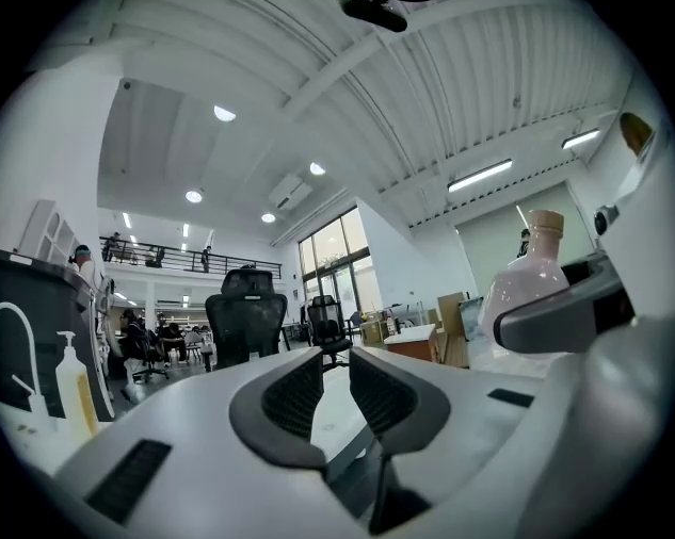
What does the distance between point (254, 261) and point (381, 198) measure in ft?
16.986

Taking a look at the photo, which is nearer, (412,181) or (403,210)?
(412,181)

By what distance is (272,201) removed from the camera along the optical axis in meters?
5.222

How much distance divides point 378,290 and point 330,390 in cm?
412.3

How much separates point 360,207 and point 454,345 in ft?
14.261

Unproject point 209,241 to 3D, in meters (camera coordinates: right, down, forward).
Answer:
(-4.596, -1.015, 4.854)

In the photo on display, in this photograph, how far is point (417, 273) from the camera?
3745 millimetres

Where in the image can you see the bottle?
(523,298)

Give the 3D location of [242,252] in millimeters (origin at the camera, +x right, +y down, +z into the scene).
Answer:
(-3633, -632, 5635)

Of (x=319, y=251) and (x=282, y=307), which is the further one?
(x=319, y=251)

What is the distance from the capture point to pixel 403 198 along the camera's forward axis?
8.993 feet

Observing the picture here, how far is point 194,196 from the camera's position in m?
3.751

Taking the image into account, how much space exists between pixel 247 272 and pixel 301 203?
5.610m

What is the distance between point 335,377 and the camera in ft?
2.629

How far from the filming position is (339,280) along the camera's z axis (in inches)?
217.89

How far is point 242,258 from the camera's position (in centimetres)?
560.0

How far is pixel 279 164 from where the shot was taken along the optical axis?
13.171 feet
